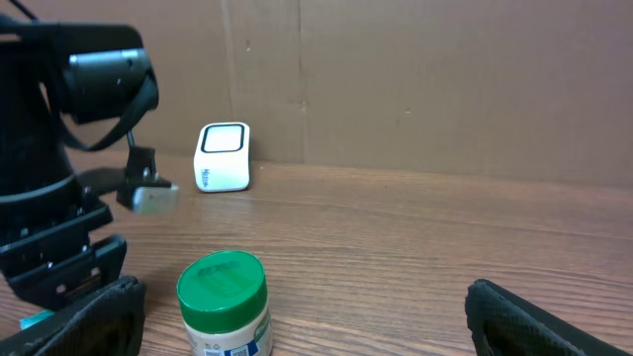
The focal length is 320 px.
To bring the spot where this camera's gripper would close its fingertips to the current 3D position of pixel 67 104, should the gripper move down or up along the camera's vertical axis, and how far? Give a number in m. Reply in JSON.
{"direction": "up", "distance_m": 0.085}

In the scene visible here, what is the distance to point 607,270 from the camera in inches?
14.26

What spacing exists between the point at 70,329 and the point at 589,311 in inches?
16.41

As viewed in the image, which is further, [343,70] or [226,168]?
[343,70]

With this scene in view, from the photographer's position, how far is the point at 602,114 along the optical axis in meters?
0.50

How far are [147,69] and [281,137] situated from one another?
413 mm

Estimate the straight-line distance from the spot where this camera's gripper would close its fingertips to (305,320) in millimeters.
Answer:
239

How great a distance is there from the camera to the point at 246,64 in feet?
1.98

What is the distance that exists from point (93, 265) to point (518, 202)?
55.5cm

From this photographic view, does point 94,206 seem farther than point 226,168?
No

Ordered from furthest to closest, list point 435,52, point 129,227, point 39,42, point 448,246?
point 435,52
point 129,227
point 448,246
point 39,42

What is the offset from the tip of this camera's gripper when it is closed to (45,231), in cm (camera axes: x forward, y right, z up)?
(11.8, -17.9, -0.2)

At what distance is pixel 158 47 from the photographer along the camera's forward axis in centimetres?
63.4

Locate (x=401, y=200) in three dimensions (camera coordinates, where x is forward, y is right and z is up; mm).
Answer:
(516, 140, -38)

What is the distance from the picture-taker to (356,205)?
50.5 cm

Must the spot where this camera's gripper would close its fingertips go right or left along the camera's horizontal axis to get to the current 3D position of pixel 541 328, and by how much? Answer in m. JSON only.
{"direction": "right", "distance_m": 0.048}

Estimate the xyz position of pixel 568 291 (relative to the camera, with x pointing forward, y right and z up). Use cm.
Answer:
(33.6, 26.9, -12.1)

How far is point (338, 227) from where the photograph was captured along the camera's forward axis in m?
0.45

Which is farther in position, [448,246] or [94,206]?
[448,246]

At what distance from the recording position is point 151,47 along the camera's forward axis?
0.64m

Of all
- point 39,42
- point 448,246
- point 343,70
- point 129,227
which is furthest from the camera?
point 343,70

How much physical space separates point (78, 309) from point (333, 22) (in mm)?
558

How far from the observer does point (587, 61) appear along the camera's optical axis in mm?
479

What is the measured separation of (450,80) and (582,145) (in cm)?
24.3

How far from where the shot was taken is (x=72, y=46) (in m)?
0.21

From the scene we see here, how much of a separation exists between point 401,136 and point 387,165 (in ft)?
0.21

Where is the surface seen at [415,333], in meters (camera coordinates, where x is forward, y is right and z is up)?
(0.294, 0.094, -0.145)
